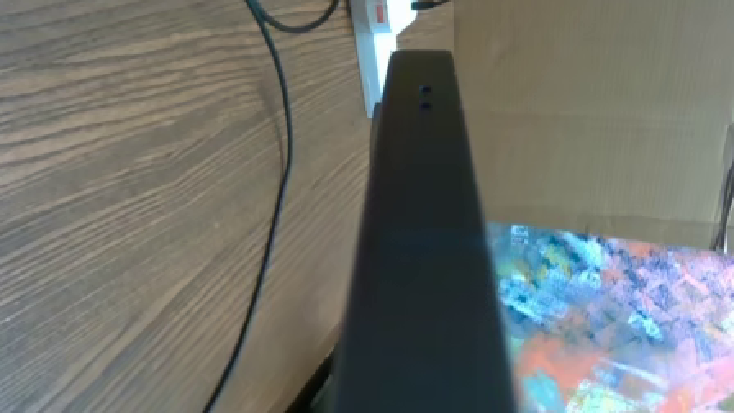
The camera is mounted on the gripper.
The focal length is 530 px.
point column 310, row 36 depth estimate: 496 mm
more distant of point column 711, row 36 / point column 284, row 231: point column 711, row 36
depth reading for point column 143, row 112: 337 mm
